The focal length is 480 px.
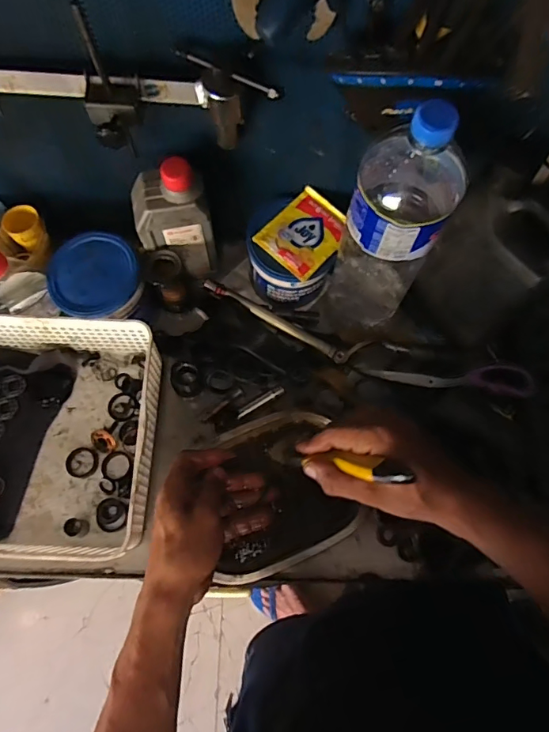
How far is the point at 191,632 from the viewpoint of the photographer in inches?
48.89

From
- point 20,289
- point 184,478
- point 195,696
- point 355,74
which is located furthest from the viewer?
point 195,696

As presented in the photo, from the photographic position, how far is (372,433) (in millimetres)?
394

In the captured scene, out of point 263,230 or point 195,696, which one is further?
point 195,696

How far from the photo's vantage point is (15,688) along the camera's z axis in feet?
3.850

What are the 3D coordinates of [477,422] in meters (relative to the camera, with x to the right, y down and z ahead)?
(0.214, 0.060, 0.505)

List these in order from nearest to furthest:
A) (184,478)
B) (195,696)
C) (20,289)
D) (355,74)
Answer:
(355,74), (184,478), (20,289), (195,696)

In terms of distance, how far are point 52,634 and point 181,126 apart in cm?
126.1

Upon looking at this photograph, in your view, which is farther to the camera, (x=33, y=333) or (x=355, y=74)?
(x=33, y=333)

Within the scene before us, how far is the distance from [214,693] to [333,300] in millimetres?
1105

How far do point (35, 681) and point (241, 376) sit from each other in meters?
1.116

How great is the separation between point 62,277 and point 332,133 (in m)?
0.329

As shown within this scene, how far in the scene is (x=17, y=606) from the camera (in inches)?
48.06

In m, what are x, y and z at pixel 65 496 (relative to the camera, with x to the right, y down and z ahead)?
(-0.236, 0.148, 0.538)

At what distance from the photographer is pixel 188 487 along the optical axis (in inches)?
17.02

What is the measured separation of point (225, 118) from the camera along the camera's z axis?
17.16 inches

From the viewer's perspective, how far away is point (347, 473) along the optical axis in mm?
406

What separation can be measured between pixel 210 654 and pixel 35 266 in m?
1.104

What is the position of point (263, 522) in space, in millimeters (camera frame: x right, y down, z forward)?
(-11, 154, 471)

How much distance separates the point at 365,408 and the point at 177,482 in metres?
0.241

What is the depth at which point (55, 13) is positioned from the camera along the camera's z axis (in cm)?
36.7

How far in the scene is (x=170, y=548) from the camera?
15.42 inches
